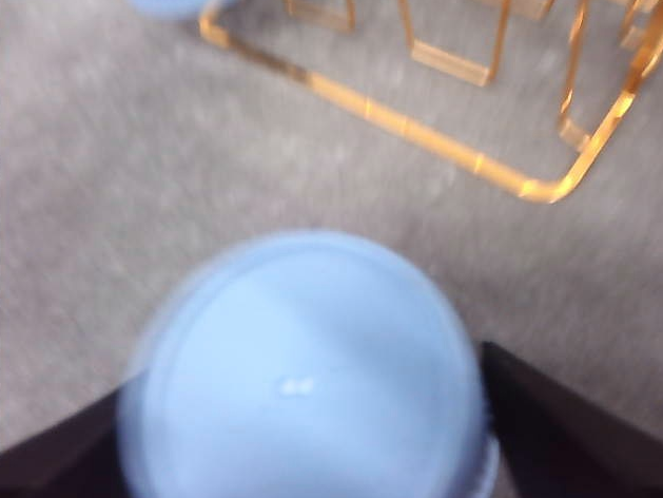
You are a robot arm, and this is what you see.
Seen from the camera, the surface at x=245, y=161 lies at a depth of 23.4 centimeters.
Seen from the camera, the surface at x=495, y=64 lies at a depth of 22.5 centimeters.
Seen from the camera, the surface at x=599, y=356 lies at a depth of 16.7 centimeters.
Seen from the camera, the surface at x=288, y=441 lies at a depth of 7.5 centimeters.
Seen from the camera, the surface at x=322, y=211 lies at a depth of 21.4 centimeters.
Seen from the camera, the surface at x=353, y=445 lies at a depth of 7.3 centimeters.
